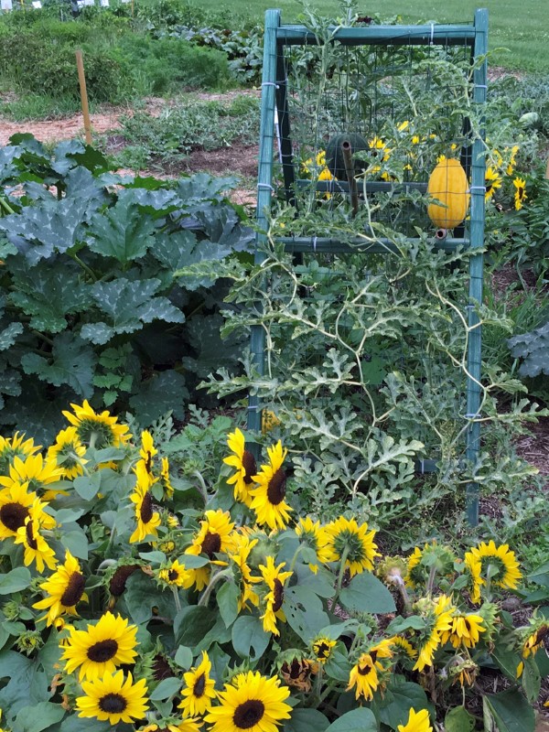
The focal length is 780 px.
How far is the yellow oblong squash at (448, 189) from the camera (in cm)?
249.2
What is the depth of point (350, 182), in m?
2.559
